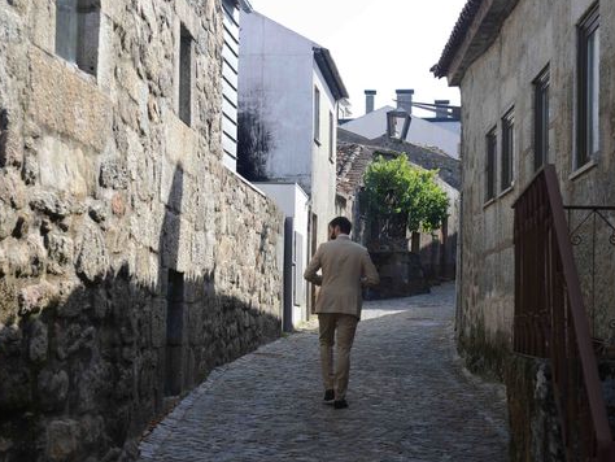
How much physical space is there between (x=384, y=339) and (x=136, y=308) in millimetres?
8410

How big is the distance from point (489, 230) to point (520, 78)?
2.23 meters

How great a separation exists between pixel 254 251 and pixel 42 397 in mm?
8035

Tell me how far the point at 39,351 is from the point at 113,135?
163cm

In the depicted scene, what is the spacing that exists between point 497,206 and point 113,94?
5846 millimetres

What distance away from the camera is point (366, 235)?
31.4 meters

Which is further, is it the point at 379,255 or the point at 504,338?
the point at 379,255

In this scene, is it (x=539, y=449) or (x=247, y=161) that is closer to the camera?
(x=539, y=449)

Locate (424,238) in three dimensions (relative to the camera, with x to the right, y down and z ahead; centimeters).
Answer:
(379, 23, 3450)

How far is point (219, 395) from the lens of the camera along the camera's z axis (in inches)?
363

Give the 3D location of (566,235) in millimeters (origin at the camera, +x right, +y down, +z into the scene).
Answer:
(947, 17, 3892)

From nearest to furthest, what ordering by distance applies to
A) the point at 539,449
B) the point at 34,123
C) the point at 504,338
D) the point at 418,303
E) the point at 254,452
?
the point at 539,449 → the point at 34,123 → the point at 254,452 → the point at 504,338 → the point at 418,303

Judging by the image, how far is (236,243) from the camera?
11989 mm

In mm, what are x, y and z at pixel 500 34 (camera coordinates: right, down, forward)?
(2025, -2067, 11209)

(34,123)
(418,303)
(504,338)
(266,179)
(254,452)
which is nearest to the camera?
(34,123)

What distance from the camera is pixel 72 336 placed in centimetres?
588

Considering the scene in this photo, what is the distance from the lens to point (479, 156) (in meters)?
12.8

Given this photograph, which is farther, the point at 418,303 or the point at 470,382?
the point at 418,303

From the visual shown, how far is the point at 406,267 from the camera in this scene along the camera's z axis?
29.7 meters

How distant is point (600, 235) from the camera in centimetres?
679

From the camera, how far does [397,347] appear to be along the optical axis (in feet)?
45.9

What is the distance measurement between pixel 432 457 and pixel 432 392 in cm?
296

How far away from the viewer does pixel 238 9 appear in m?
15.6
